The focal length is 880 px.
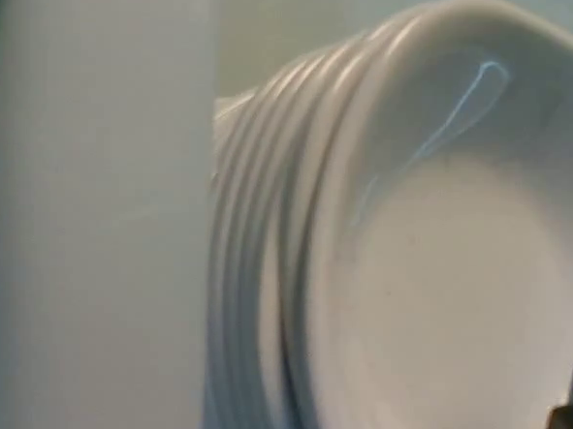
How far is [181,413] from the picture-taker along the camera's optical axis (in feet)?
0.47

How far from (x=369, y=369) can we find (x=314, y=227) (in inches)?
1.45

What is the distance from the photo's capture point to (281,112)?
20.3cm

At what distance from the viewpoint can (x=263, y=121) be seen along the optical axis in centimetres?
20.7

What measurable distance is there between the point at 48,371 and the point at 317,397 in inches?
2.24

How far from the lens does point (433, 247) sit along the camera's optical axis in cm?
21.9

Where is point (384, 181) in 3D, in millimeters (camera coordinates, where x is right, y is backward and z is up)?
(23, -209, 8)

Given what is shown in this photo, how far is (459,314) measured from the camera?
21.9 centimetres

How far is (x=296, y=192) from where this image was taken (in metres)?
0.18

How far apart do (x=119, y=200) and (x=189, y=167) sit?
14 mm

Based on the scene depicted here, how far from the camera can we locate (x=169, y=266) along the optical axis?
5.76 inches

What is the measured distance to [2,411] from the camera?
13.8 centimetres

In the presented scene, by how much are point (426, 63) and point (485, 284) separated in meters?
0.06

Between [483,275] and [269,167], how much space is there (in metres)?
0.07

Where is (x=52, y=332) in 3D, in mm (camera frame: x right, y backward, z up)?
(-36, -136, -18)

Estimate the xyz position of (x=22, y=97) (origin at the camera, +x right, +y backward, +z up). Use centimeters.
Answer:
(-4.4, -14.7, 1.9)

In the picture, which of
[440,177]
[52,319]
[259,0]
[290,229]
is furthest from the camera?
[259,0]

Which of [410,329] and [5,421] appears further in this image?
[410,329]

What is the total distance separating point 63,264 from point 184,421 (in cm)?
3.2

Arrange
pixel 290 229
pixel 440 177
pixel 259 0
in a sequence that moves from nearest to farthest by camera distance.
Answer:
pixel 290 229
pixel 440 177
pixel 259 0

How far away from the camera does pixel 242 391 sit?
0.18m

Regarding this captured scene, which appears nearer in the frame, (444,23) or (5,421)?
(5,421)

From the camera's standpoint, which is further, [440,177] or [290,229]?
[440,177]
